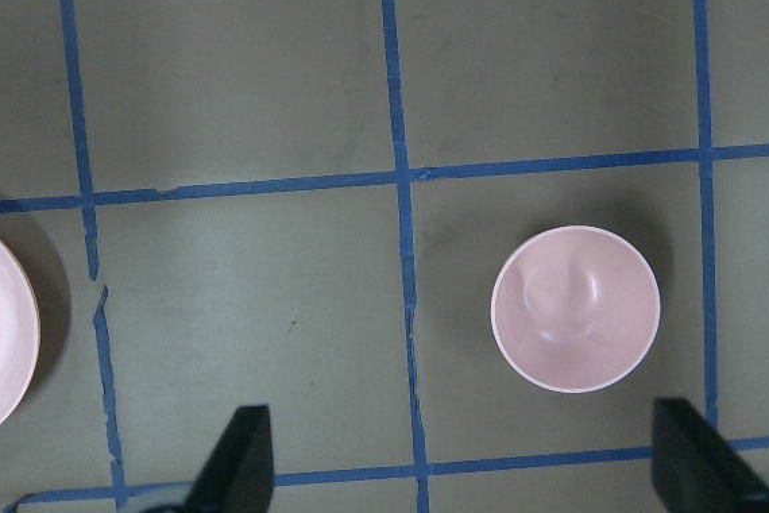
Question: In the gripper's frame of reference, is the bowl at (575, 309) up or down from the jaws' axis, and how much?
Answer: 6.7 centimetres down

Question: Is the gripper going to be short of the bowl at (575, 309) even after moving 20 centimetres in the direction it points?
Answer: yes

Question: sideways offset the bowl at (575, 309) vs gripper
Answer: 11.1 centimetres to the right

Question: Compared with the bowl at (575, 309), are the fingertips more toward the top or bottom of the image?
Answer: bottom

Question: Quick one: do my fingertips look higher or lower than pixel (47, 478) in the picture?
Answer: higher

